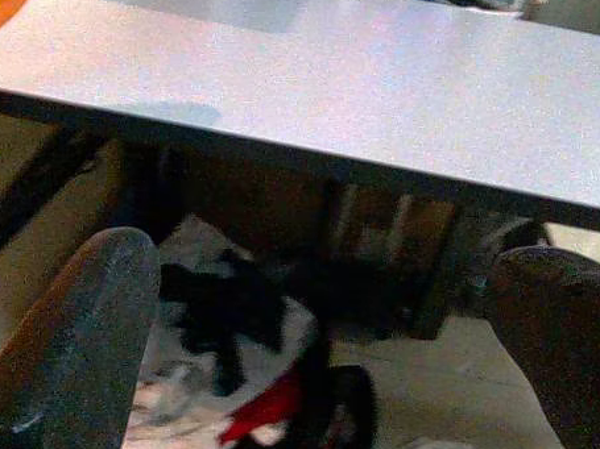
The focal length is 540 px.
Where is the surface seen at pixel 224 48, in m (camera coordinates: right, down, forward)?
(-0.062, -0.145, 0.444)

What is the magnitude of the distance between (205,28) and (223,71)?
0.411 ft

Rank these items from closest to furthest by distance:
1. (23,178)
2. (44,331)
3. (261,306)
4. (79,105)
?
(44,331), (79,105), (23,178), (261,306)

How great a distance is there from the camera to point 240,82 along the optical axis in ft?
1.230

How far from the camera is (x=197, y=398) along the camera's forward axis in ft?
2.332

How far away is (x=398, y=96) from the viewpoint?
0.405m

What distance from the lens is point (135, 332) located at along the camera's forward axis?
8.7cm

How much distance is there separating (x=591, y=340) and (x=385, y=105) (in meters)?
0.319

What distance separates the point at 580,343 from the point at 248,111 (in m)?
0.277

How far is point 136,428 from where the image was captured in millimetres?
663

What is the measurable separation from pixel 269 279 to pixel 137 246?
2.616 ft

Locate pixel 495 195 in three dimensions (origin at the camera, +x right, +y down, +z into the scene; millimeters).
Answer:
(112, -16, 312)

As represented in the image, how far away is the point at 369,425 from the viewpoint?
87.1 cm

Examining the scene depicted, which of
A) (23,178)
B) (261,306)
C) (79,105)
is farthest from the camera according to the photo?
(261,306)

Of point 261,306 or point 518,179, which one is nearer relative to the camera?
point 518,179

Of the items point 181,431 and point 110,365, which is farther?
point 181,431

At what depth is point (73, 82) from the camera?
32.7 centimetres

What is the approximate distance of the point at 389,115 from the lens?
1.197 ft

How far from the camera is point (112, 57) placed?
1.248 ft

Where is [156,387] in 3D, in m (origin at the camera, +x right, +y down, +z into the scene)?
(-0.184, 0.209, 0.675)

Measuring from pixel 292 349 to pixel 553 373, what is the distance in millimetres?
770

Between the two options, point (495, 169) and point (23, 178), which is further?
point (23, 178)

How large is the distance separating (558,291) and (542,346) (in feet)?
0.034
